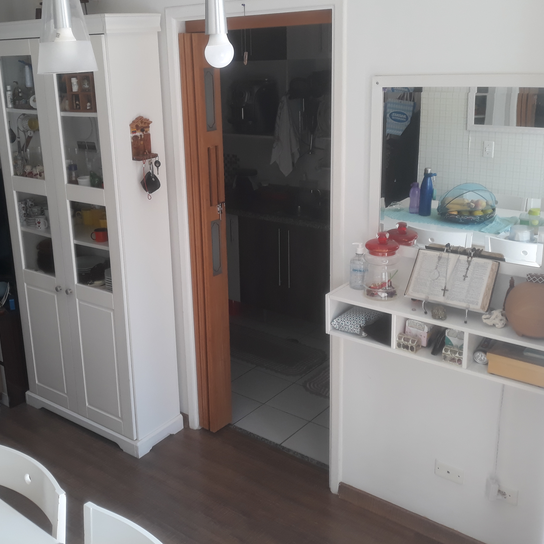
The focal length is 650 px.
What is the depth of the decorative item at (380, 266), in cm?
244.6
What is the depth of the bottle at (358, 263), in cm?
254.7
